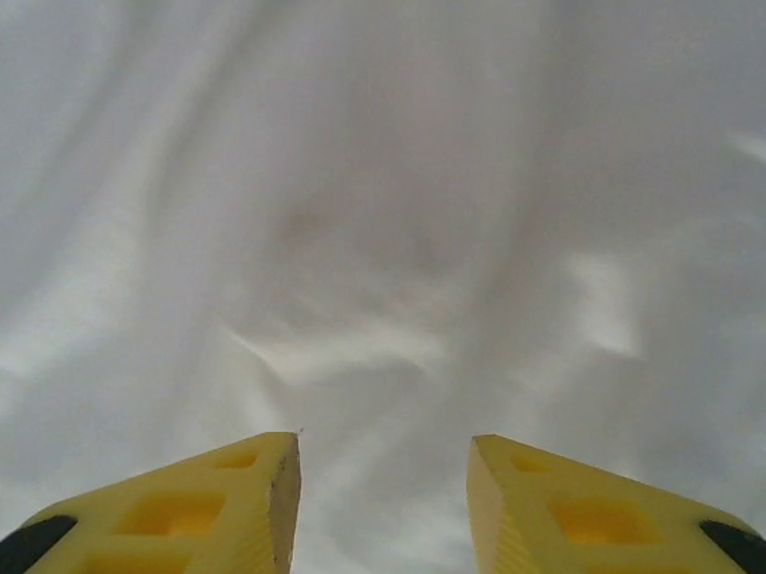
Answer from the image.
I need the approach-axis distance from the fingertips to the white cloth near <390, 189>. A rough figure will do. 7cm.
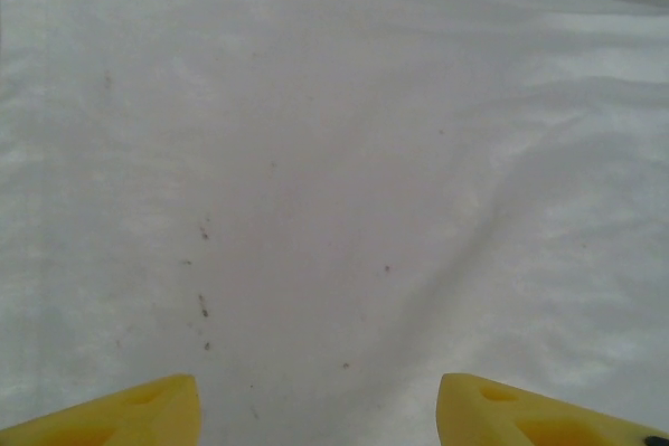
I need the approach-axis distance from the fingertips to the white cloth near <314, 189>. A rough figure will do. 12cm.
